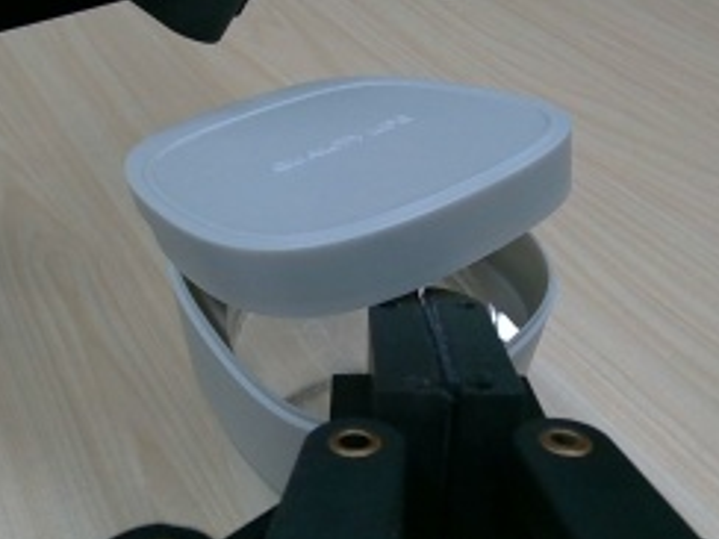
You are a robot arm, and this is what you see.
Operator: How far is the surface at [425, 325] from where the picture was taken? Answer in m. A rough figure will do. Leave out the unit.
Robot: 0.09
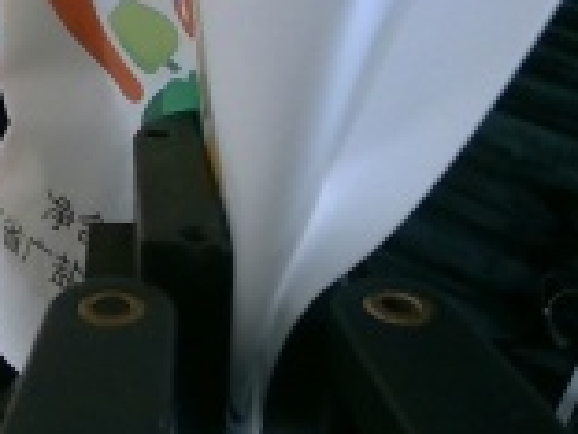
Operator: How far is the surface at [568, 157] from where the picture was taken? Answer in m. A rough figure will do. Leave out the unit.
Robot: 1.74
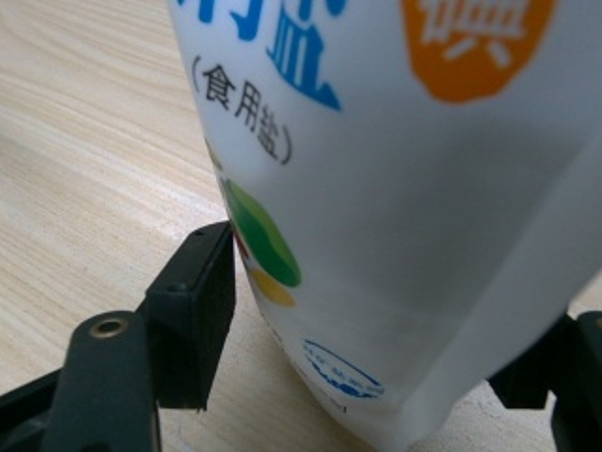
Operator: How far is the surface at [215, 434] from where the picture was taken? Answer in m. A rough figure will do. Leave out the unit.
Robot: 0.11
